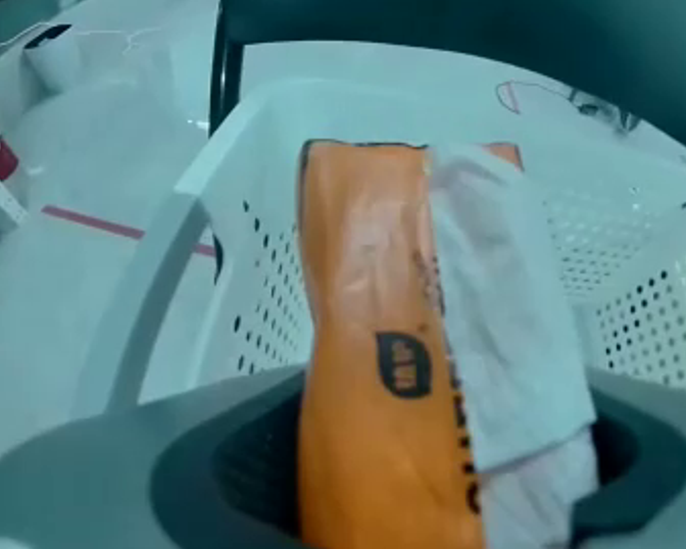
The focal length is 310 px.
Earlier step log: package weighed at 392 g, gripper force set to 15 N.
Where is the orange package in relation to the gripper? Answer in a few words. Between the gripper's jaws
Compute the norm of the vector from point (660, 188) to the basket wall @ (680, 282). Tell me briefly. The distance is about 10.3 centimetres.
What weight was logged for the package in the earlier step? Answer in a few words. 392 g
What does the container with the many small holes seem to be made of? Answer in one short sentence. It seems to be made of white plastic.
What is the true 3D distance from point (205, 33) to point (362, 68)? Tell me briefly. ~92.5 centimetres
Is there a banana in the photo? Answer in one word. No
